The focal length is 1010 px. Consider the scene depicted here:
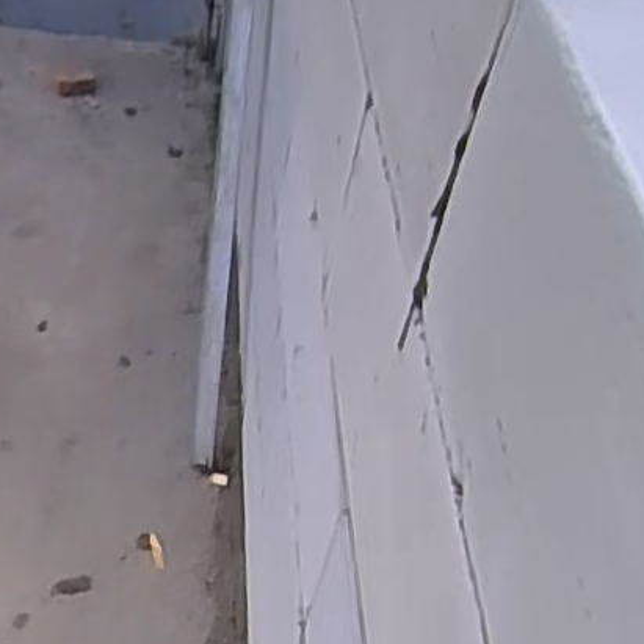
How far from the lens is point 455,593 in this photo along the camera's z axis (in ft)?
2.341

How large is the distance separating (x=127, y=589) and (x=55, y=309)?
1.825ft

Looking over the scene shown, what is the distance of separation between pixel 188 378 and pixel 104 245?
336mm

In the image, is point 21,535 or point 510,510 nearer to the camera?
point 510,510

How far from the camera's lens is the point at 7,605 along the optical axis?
50.92 inches

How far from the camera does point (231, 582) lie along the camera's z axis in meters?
1.385

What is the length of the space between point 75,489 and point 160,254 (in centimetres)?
51.5

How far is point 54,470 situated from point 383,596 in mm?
896

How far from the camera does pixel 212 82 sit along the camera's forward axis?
7.094 feet

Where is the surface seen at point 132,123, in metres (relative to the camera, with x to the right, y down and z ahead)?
(-0.387, -0.404, 2.074)

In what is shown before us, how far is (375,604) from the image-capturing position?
0.732m

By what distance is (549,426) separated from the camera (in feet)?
1.489

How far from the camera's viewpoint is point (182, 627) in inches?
52.32

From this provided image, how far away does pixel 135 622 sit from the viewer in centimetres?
132.1

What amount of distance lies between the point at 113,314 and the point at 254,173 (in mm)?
441

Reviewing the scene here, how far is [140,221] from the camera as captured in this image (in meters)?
1.853

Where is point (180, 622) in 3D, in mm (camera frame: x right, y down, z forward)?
(-190, 410, 1334)

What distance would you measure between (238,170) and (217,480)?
0.460 metres

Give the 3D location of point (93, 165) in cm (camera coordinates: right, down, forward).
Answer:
(-45.2, -30.9, 199.5)
